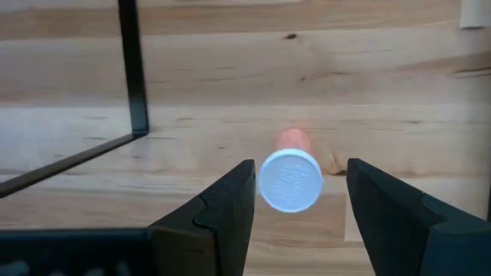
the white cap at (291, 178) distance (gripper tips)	0.3 in.
